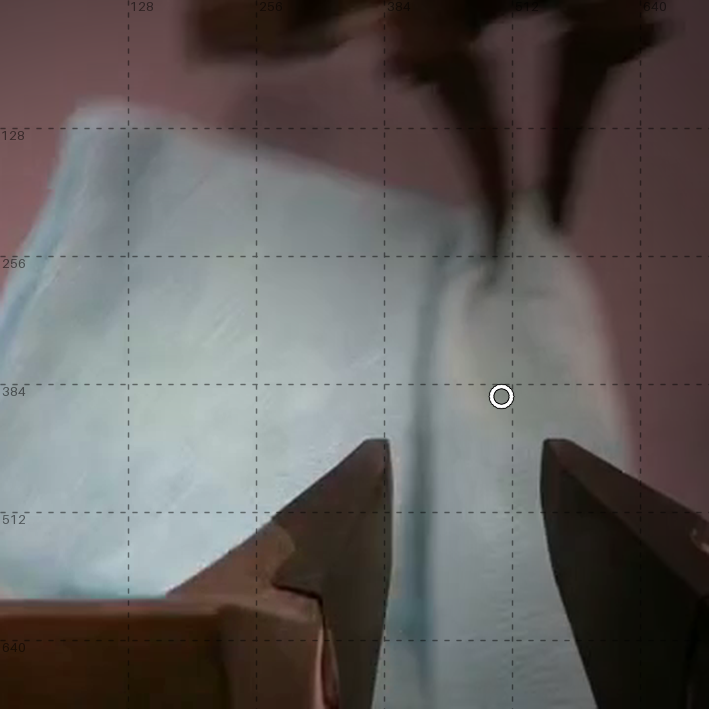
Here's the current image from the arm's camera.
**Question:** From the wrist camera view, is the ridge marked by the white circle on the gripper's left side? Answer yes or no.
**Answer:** No.

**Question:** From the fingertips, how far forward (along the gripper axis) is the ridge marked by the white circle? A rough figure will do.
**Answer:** 4 inches.

